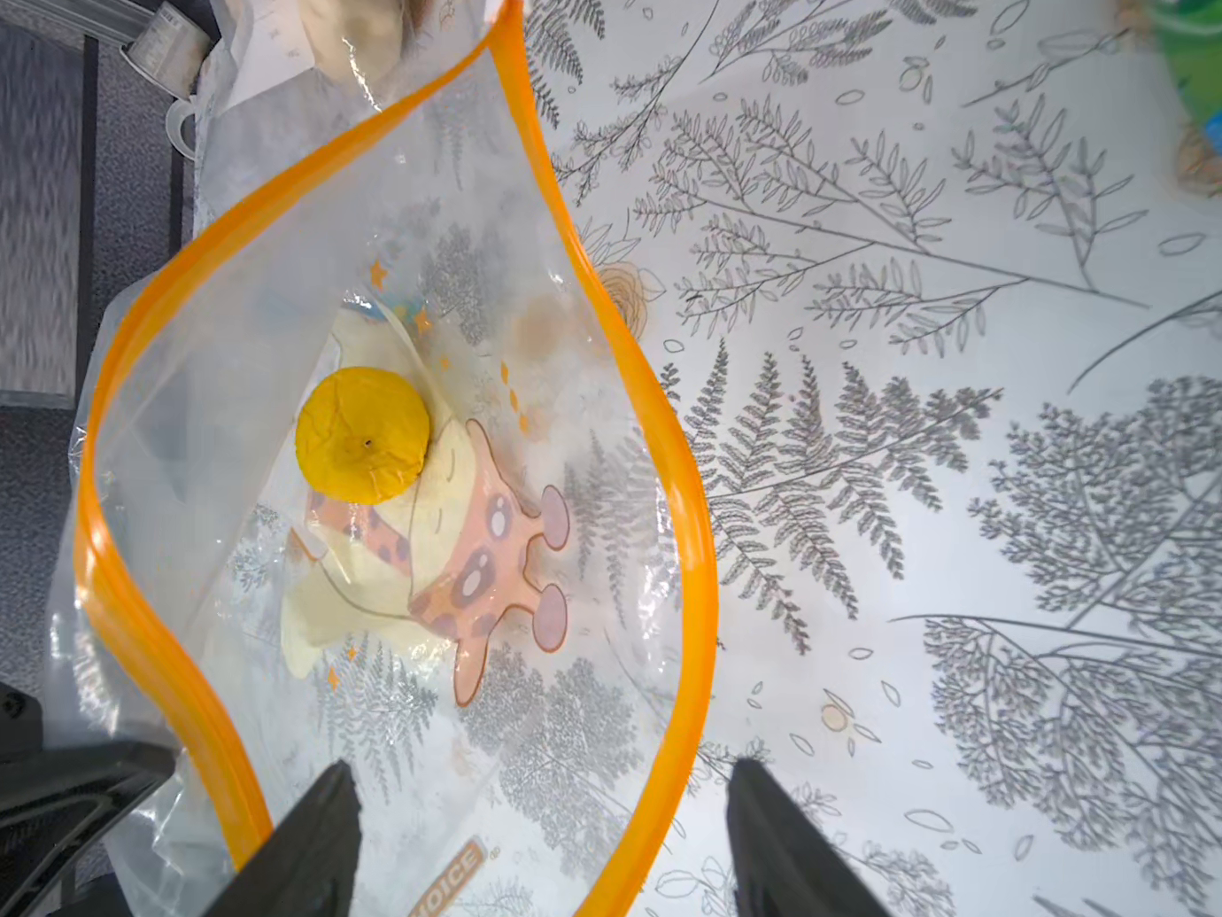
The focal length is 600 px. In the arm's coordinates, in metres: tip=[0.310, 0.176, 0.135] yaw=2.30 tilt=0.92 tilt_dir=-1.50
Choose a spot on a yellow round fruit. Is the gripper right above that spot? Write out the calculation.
Yellow round fruit: at (359, 434)
Where the gripper would land: (837, 648)
Offset right in the picture ≈ -0.211 m
Offset up in the picture ≈ 0.070 m
Picture right, in the arm's axes = (cos(yaw), sin(yaw)) = (cos(2.30), sin(2.30)) = (-0.666, 0.746)
Picture up, in the arm's axes = (-sin(yaw), cos(yaw)) = (-0.746, -0.666)
Move = offset right · picture right + offset up · picture up = -0.211 · (-0.666, 0.746) + 0.070 · (-0.746, -0.666) = (0.088, -0.204) m
Goal = tip + move = (0.310, 0.176) + (0.088, -0.204) = (0.398, -0.028) m
Distance to move = √(0.088² + (-0.204)²) = 0.222 m
Lined up (within 0.02 m)? 0.222 ≥ 0.02, so no
